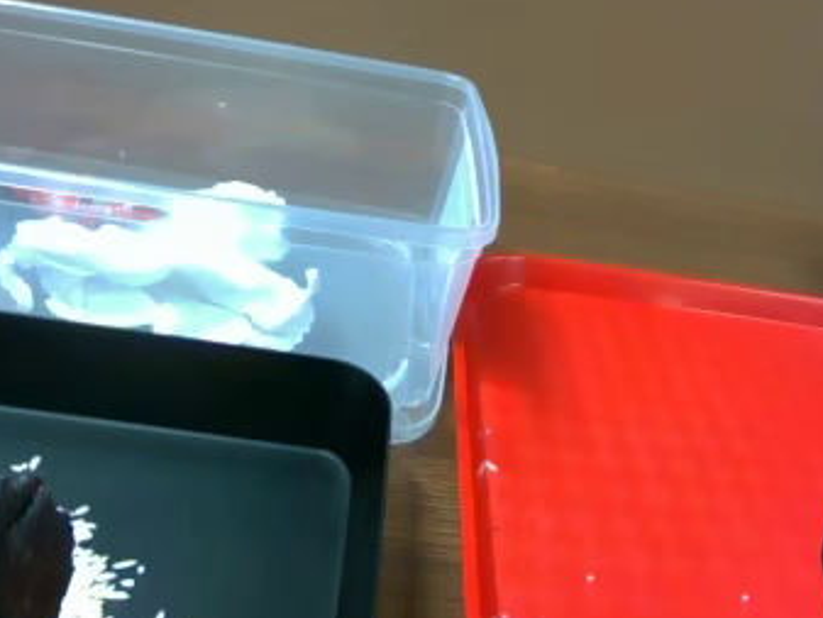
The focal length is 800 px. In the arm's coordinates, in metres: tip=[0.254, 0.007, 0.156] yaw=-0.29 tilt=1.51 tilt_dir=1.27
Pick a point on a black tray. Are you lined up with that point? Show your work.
Black tray: at (211, 440)
Where the gripper would land if lowered straight down: below the picture
Error right in the picture ≈ -0.065 m
Error up in the picture ≈ 0.170 m
Picture right, in the arm's axes = (cos(yaw), sin(yaw)) = (cos(-0.29), sin(-0.29)) = (0.958, -0.286)
Picture up, in the arm's axes = (-sin(yaw), cos(yaw)) = (0.286, 0.958)
Move = error right * picture right + error up * picture up = -0.065 * (0.958, -0.286) + 0.170 * (0.286, 0.958) = (-0.014, 0.181) m
Goal = tip + move = (0.254, 0.007) + (-0.014, 0.181) = (0.240, 0.188) m
Length of the move = sqrt((-0.014)^2 + 0.181^2) = 0.182 m
Lined up (within 0.02 m)? 0.182 >= 0.02, so no
